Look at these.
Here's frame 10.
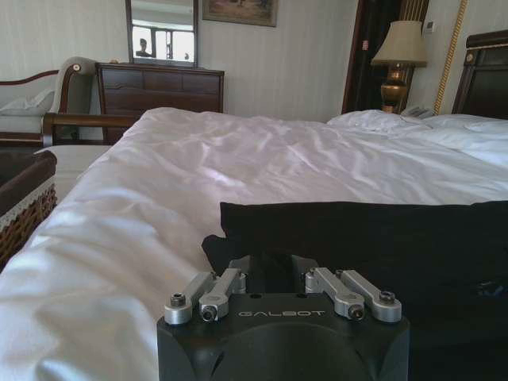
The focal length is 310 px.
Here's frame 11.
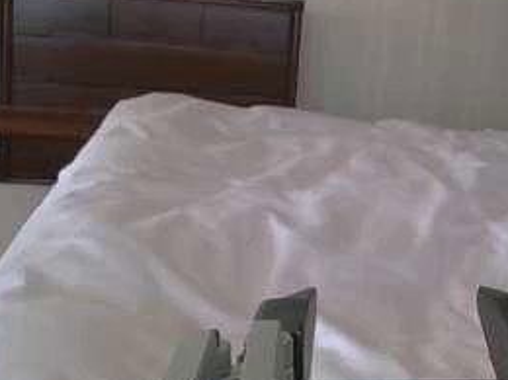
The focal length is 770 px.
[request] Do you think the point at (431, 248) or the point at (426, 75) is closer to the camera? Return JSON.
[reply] {"result": "point at (431, 248)"}
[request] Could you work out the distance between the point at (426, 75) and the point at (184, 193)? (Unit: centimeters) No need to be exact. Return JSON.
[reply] {"result_cm": 303}
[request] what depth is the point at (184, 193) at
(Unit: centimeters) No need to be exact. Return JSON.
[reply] {"result_cm": 90}
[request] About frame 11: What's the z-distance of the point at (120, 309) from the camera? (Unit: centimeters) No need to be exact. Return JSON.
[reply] {"result_cm": 53}
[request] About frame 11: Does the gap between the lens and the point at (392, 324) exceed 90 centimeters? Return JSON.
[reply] {"result": false}
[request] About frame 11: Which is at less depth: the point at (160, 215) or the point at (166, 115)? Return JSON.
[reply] {"result": "point at (160, 215)"}
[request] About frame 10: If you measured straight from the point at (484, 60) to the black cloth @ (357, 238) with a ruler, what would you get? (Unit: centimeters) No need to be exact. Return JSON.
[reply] {"result_cm": 237}
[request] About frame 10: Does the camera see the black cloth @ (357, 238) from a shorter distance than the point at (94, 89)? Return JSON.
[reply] {"result": true}
